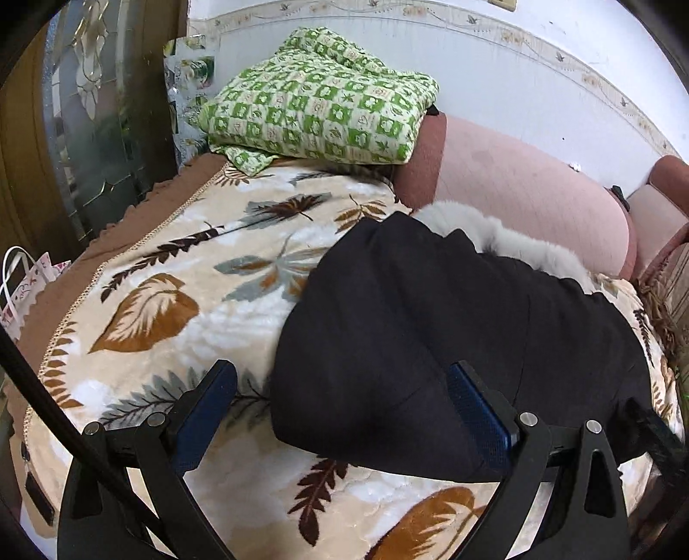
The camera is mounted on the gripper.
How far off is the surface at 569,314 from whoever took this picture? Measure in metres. Approximately 0.193 m.
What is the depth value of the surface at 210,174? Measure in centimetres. That's 50.4 cm.
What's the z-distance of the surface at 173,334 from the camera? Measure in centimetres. The camera is 22.8 cm from the surface at 173,334.
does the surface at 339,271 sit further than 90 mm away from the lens yep
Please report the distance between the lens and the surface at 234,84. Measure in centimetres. Roughly 46.7 cm from the viewpoint.
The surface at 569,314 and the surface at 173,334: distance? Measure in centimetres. Best guess: 40.3 cm.
